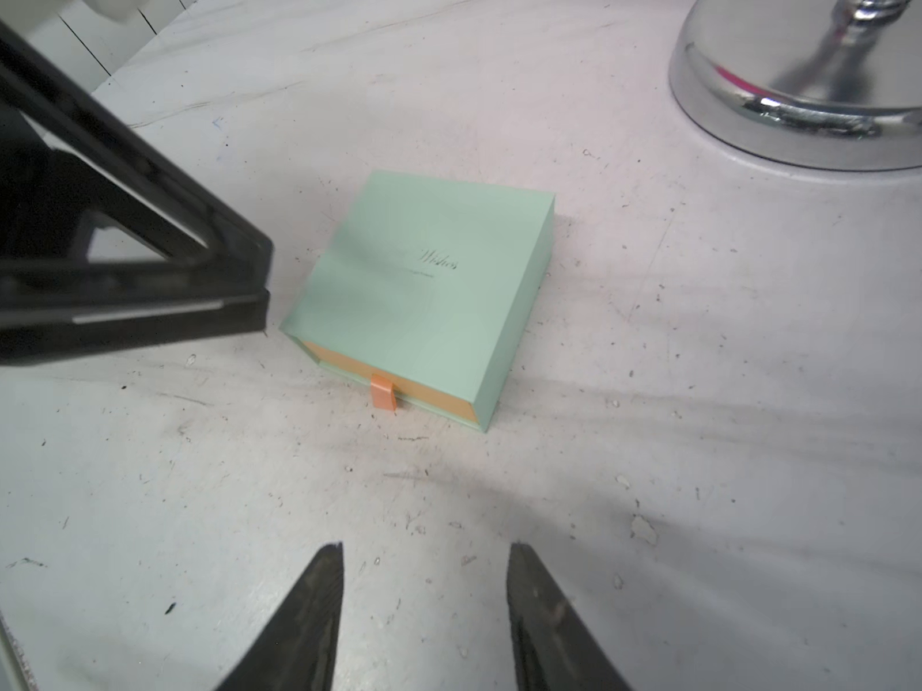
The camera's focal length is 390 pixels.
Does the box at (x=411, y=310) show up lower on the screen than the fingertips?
No.
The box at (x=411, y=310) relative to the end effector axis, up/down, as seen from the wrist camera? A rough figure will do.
I'd say 3 centimeters up.
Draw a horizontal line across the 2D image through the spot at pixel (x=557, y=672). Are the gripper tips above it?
Yes.
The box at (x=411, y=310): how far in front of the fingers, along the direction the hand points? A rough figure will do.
9 centimeters in the pointing direction.
